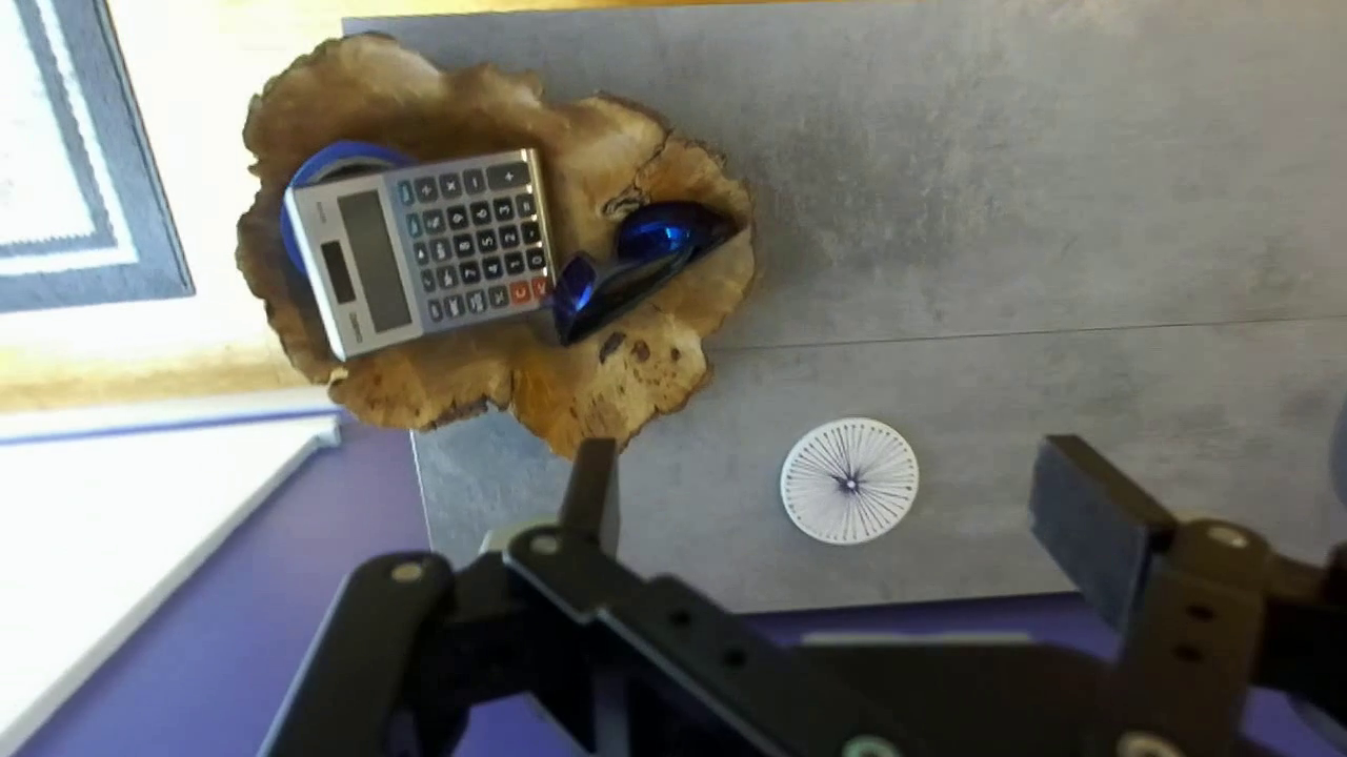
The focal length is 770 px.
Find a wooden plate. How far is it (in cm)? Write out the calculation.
Location: (585, 147)
Edges: (256, 197), (725, 320)
Size in pixels = sqrt((725 - 256)^2 + (320 - 197)^2) = 485 px
Physical size: about 29.3 cm
Depth = focal length * physical size / size in pixels = 770 * 29.3 / 485 = 46.5 cm
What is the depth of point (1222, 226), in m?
0.54
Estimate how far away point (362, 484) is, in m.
1.00
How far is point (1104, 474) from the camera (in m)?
0.14
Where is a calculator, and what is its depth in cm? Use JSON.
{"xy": [417, 253], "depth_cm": 46.8}
